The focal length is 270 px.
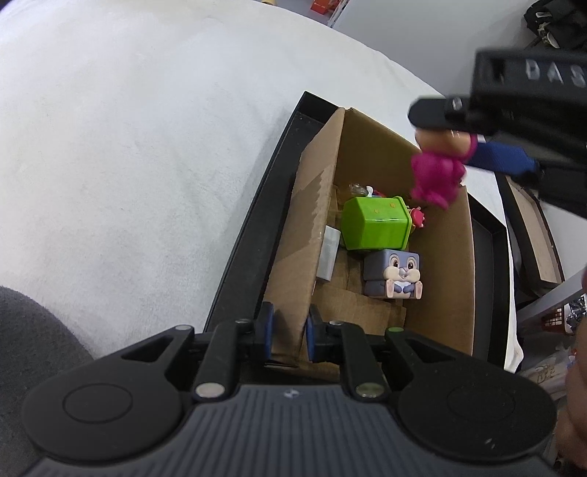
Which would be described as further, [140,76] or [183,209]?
[140,76]

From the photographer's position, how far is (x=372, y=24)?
1.096 metres

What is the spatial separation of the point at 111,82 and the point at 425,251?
1.404 feet

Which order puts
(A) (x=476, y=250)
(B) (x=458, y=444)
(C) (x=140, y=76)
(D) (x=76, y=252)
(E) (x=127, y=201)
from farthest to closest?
(A) (x=476, y=250), (C) (x=140, y=76), (E) (x=127, y=201), (D) (x=76, y=252), (B) (x=458, y=444)

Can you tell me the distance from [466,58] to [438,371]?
1.758 metres

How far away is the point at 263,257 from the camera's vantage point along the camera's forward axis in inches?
9.51

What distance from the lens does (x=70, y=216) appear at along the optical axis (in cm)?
19.1

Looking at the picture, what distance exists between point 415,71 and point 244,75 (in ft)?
4.857

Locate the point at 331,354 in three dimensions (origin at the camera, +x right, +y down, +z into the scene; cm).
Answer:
(1.5, 4.1, 9.7)

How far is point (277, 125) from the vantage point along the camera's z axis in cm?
30.7

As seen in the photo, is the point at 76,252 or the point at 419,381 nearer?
the point at 419,381

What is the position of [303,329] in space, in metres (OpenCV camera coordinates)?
(0.006, 0.041, 0.130)

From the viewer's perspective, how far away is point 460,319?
19.2cm

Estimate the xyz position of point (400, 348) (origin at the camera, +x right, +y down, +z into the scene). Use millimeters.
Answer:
(35, 33, 79)

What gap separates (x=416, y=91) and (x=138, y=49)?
556mm

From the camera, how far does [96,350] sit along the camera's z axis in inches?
6.63

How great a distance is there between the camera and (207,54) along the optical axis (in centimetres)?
31.9

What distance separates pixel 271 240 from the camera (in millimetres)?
249

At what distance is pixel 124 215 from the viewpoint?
211mm

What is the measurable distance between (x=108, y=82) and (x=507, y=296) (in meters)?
0.656

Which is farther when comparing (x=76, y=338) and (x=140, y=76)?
(x=140, y=76)

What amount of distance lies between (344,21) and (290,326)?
1670 mm

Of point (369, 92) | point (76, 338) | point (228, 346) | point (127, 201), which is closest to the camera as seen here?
point (228, 346)
